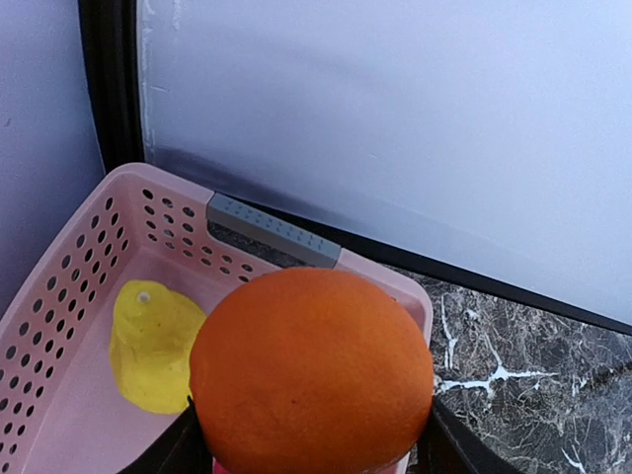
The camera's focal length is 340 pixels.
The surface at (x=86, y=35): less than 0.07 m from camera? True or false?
false
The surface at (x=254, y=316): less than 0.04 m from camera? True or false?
false
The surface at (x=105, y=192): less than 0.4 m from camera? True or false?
true
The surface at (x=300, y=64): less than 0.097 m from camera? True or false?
false
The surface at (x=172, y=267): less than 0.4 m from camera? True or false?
true
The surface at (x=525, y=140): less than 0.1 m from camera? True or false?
false
